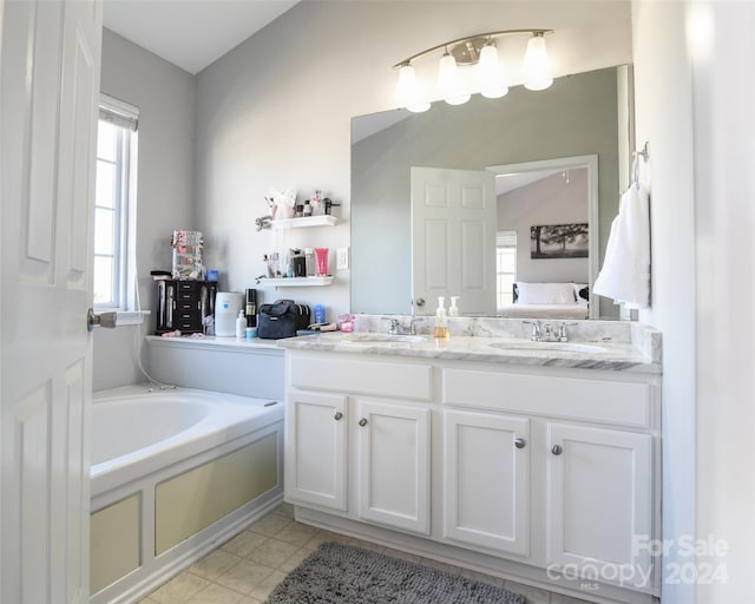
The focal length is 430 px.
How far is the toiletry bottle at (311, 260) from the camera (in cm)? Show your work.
Edge pixels: (309, 248), (311, 276)
Real size ≈ 17.2 cm
Size in the image = √((311 - 309)² + (276 - 248)²) = 28 px
Distance from the camera = focal length · real size / size in the image = 430 · 17.2 / 28 = 264.1 cm
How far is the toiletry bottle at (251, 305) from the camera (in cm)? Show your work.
Edge pixels: (251, 288), (250, 327)
Real size ≈ 25.0 cm
Size in the image = √((251 - 250)² + (327 - 288)²) = 39 px
Distance from the camera = focal length · real size / size in the image = 430 · 25.0 / 39 = 275.6 cm
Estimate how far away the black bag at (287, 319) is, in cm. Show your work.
Edge pixels: (257, 319), (310, 319)
Real size ≈ 30.7 cm
Size in the image = 310 - 257 = 53 px
Distance from the camera = focal length · real size / size in the image = 430 · 30.7 / 53 = 249.1 cm
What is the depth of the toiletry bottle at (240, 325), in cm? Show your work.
Edge pixels: (241, 310), (241, 338)
Real size ≈ 17.4 cm
Size in the image = 338 - 310 = 28 px
Distance from the camera = focal length · real size / size in the image = 430 · 17.4 / 28 = 267.2 cm
